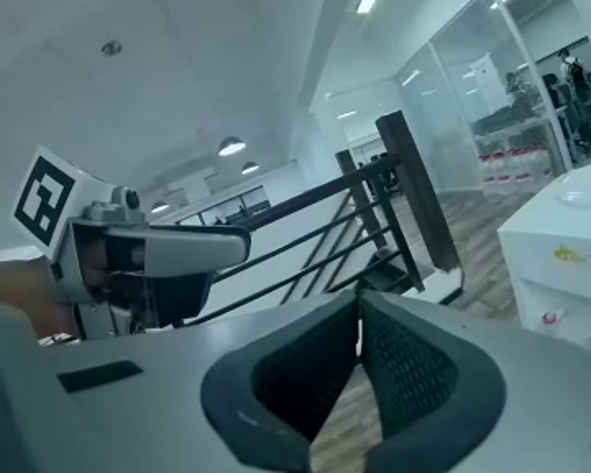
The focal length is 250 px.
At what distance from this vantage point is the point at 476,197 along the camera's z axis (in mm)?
2876

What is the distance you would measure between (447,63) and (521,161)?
1827 mm

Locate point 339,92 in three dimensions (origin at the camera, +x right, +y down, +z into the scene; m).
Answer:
(0.681, -2.512, 3.823)

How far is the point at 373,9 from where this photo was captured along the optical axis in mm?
2443

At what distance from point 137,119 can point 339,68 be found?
3.769m

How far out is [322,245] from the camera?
3090 mm

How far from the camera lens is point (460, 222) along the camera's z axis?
2490 millimetres

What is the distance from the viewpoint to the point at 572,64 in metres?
1.891

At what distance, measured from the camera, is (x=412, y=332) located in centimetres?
7.9

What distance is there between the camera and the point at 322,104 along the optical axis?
378.2 cm

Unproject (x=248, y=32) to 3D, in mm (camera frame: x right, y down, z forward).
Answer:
(-886, -2933, 2958)

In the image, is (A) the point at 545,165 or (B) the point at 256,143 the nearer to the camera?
(A) the point at 545,165

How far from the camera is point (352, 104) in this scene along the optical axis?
3908 millimetres

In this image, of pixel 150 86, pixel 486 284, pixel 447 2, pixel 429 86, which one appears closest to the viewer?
pixel 486 284

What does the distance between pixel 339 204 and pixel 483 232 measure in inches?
68.61

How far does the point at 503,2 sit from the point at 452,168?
267.6 centimetres

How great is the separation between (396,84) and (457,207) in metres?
2.641

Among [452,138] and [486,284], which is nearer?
[486,284]

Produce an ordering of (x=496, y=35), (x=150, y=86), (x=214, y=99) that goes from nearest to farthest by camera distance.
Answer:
(x=496, y=35)
(x=150, y=86)
(x=214, y=99)

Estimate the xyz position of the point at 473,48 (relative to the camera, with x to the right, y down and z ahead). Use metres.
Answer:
(2.169, -2.306, 1.956)

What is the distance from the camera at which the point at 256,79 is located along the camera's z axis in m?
4.096

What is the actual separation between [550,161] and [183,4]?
15.577ft

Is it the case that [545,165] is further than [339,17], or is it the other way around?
[545,165]
